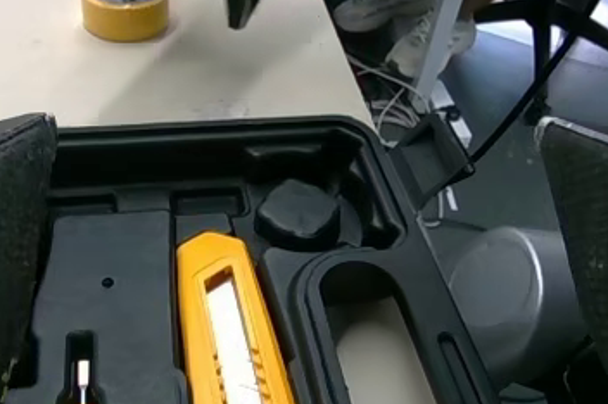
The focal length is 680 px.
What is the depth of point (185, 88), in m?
0.355
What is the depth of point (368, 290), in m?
0.228
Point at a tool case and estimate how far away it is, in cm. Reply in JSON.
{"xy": [66, 240], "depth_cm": 22.9}
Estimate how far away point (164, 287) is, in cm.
22.2
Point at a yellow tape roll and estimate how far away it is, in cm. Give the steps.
Pixel: (113, 18)
Edges: (82, 6), (168, 6)
Apparent span = 168 - 82 = 86 px
Actual span ≈ 4.8 cm
Distance = focal length × actual span / apparent span = 680 × 4.8 / 86 = 38.0 cm
